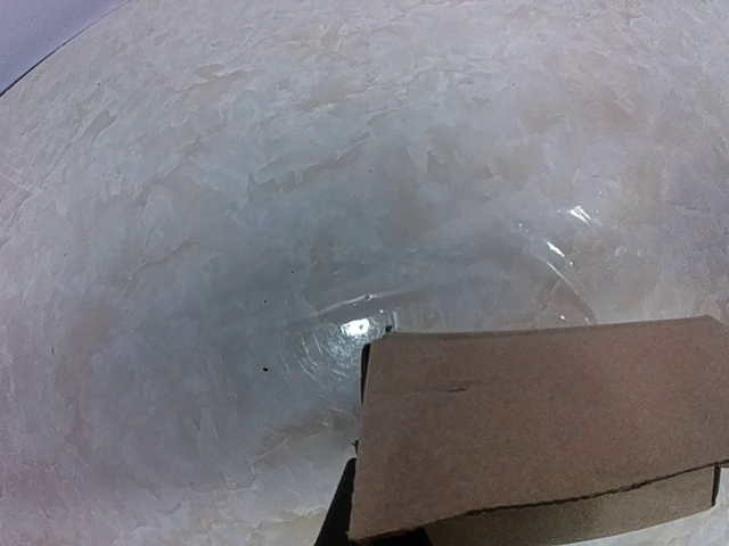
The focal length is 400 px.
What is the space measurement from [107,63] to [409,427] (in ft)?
1.386

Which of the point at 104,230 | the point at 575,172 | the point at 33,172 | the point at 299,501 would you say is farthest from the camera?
the point at 33,172

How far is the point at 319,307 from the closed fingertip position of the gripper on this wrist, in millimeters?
127

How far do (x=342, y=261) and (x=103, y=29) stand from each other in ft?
1.318

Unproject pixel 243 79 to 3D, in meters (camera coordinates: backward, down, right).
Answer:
(-0.263, -0.143, -0.090)

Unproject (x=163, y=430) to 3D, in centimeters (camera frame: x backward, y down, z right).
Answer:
(-20.8, 9.4, -12.1)

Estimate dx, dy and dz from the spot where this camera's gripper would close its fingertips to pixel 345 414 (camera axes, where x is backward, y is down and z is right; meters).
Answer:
(-0.104, 0.022, -0.012)

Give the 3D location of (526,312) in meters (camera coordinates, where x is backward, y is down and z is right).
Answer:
(-0.198, 0.020, 0.084)

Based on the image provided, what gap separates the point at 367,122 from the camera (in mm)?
238

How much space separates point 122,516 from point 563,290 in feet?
1.003

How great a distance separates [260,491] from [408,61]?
0.282 m

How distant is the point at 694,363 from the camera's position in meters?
0.075

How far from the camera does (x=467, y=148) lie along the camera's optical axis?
8.85 inches

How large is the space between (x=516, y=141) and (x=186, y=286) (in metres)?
0.218

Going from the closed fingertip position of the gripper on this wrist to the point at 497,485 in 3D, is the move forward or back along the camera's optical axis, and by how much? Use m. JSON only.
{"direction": "back", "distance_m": 0.037}

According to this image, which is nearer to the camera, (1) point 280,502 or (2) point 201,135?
(1) point 280,502

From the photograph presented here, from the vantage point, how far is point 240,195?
238 millimetres

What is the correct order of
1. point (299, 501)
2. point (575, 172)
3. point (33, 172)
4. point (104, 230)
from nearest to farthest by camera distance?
1. point (299, 501)
2. point (575, 172)
3. point (104, 230)
4. point (33, 172)

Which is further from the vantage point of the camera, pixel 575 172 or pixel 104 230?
pixel 104 230

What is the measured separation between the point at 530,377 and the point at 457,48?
245 mm

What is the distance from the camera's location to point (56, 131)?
0.291 meters

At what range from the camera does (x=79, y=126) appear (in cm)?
28.5

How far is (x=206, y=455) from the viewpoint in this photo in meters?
0.202

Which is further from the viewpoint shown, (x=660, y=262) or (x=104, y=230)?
(x=104, y=230)

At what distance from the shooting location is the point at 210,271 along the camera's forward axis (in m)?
0.228

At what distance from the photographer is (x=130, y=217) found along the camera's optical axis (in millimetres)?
248

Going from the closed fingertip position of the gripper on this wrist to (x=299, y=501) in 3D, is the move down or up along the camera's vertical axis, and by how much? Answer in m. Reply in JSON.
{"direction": "down", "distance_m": 0.071}
